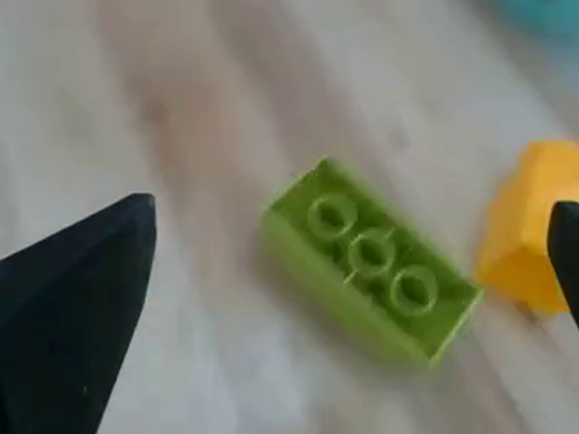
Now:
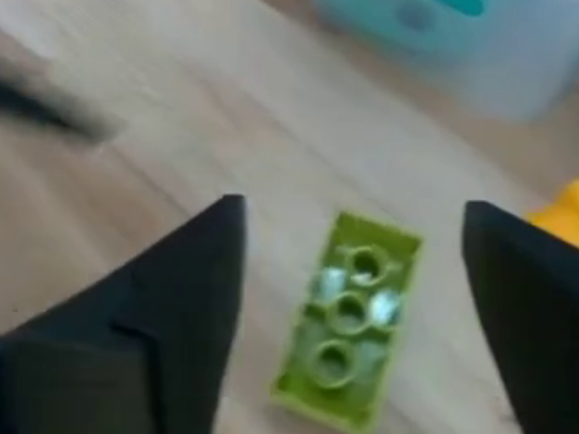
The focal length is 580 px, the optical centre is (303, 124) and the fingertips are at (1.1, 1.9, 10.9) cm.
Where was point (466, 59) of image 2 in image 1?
out of view
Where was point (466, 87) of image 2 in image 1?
[569, 64]
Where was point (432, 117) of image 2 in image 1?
[529, 82]
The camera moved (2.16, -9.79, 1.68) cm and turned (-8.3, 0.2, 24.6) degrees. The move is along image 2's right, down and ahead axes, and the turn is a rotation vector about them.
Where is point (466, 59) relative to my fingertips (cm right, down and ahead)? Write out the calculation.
In image 1: out of view, so can't triangulate
Depth by eye ~ 22.5 cm
Right of the camera = (x - centre x) * depth / focal length = (466 - 303) * 22.5 / 580 = 6.3 cm
Down from the camera = (y - centre y) * depth / focal length = (59 - 124) * 22.5 / 580 = -2.5 cm
Offset = (right, down, depth) - fingertips = (6.3, -2.5, 22.5) - (1.1, 1.9, 10.9) = (5.2, -4.4, 11.6) cm
Between the fingers? no
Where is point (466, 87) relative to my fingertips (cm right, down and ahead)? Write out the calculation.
In image 1: (569, 64)
Lens distortion: small
With the camera's turn undone = (569, 64) rotated by (8.3, -0.2, -24.6) degrees = (508, -131)
Disparity in y = -131 - 87 = -218 px
Pixels from centre = -131 - 124 = -255 px
Depth = (focal length * move down - pixels from centre * move ahead) / disparity = (580 * (-9.79) - (-255) * 1.68) / (-218) = (-5678.2 - (-428.4)) / (-218) = -5249.8 / (-218) = 24.1 cm
Right of the camera = (x - centre x) * depth / focal length = (466 - 303) * 24.1 / 580 = 6.8 cm
Down from the camera = (y - centre y) * depth / focal length = (87 - 124) * 24.1 / 580 = -1.5 cm
Offset = (right, down, depth) - fingertips = (6.8, -1.5, 24.1) - (1.1, 1.9, 10.9) = (5.7, -3.4, 13.2) cm
Between the fingers? no
